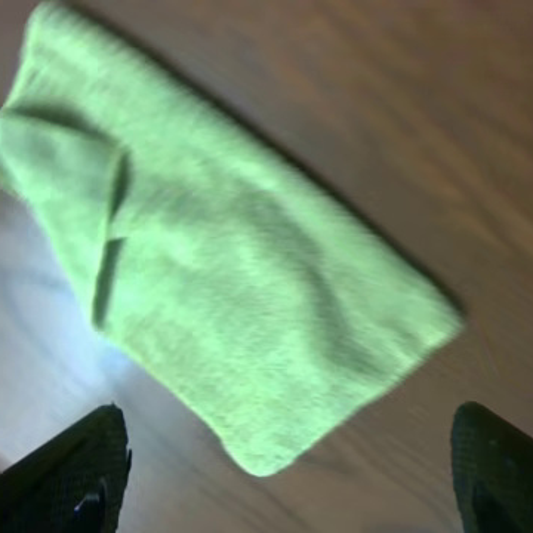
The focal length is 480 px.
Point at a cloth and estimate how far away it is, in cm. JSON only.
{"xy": [249, 293], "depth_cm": 31.5}
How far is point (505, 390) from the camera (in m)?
0.309
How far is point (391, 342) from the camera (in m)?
0.307
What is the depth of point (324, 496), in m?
0.353
